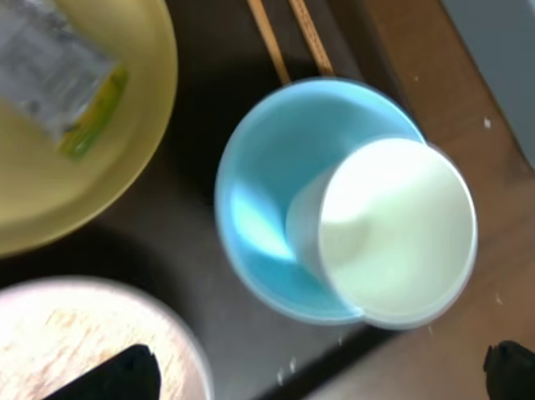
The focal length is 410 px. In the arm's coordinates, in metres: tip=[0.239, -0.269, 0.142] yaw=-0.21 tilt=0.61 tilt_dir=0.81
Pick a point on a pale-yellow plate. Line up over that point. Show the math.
Pale-yellow plate: at (15, 194)
Going straight down, the gripper lands at: (229, 291)
Gap right in the image ≈ -0.102 m
Gap up in the image ≈ 0.049 m
Image right, in the arm's axes = (cos(yaw), sin(yaw)) = (cos(-0.21), sin(-0.21)) = (0.978, -0.208)
Image up, in the arm's axes = (-sin(yaw), cos(yaw)) = (0.208, 0.978)
Move = gap right * image right + gap up * image up = -0.102 * (0.978, -0.208) + 0.049 * (0.208, 0.978) = (-0.090, 0.069) m
Target = tip + move = (0.239, -0.269) + (-0.090, 0.069) = (0.149, -0.200) m
Distance to move = sqrt((-0.090)^2 + 0.069^2) = 0.113 m
Lined up already (within 0.02 m)? 0.113 >= 0.02, so no
